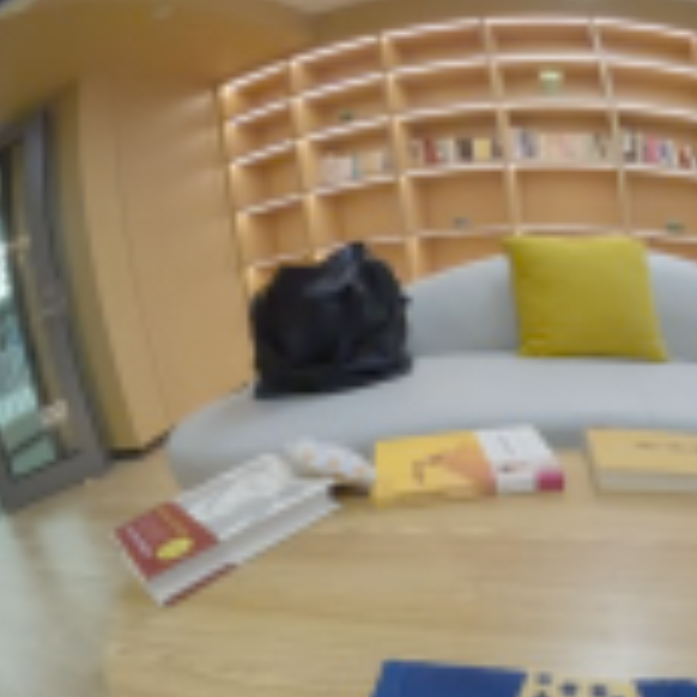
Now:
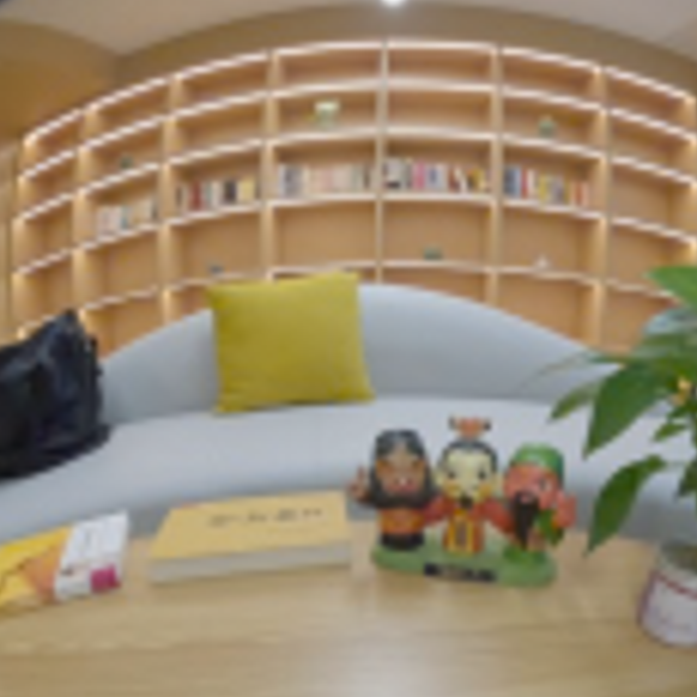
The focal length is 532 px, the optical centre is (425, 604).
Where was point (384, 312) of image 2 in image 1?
[670, 280]
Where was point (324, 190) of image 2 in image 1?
[562, 156]
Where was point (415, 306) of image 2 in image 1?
[695, 278]
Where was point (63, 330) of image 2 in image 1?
[359, 258]
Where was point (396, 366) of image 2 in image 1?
[684, 332]
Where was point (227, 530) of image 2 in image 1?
[658, 453]
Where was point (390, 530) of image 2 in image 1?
out of view
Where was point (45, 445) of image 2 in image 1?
[355, 365]
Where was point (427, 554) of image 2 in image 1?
out of view
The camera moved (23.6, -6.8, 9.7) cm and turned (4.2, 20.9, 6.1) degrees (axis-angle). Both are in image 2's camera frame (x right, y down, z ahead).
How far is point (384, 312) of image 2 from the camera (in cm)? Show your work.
In image 1: (670, 280)
Lens distortion: too large to triangulate
Estimated depth ≈ 130.3 cm
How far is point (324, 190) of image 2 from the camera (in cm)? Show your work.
In image 1: (562, 156)
Lens distortion: too large to triangulate
Estimated depth ≈ 207.7 cm
